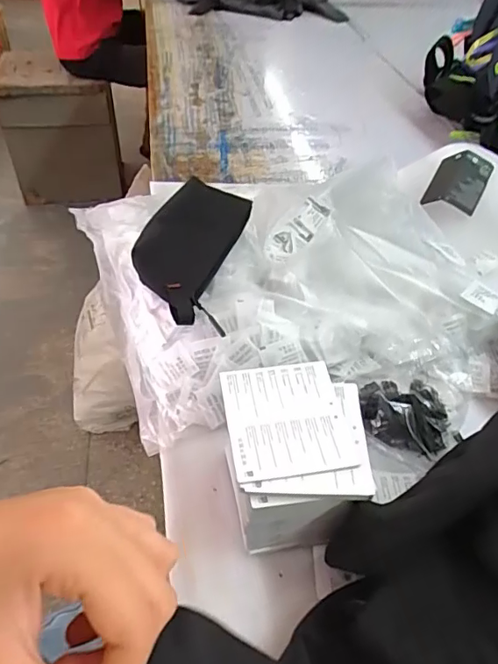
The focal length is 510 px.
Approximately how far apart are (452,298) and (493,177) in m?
0.310

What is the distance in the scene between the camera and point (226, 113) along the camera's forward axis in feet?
3.589

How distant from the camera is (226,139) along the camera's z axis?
0.979 meters

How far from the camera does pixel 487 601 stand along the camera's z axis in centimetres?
31.4

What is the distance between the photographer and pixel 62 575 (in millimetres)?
166

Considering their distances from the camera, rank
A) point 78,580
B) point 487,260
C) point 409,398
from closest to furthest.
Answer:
1. point 78,580
2. point 409,398
3. point 487,260

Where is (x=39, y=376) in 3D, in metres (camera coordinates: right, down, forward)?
(-0.604, 0.129, 1.465)

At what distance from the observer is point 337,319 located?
1.725 feet

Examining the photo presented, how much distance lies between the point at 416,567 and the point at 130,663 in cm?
22.5

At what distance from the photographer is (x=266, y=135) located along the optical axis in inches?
39.58

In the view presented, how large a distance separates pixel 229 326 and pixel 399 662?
0.306 metres

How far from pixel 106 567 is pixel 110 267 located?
49.6cm

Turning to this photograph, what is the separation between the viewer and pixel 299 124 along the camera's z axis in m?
1.079

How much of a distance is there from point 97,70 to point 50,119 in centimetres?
31.5

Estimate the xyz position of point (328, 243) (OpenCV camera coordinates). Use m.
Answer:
(0.088, -0.098, 0.560)

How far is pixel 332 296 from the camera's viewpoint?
60.3 cm

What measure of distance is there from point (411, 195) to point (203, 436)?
1.752 feet

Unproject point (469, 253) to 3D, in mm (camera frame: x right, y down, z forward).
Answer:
(308, -109, 705)

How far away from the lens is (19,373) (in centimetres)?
148.3

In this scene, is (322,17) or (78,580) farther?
(322,17)

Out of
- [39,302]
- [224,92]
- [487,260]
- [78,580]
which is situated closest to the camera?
[78,580]

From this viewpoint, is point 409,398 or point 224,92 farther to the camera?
point 224,92

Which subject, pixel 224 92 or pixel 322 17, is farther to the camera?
pixel 322 17
